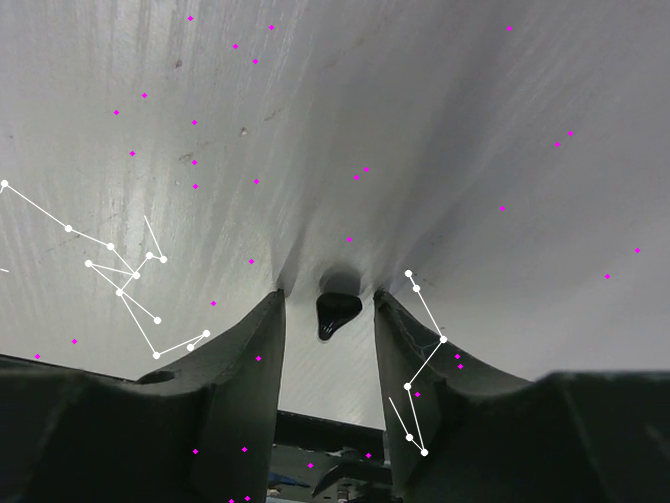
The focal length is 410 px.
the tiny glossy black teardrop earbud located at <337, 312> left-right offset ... Right 0.3cm.
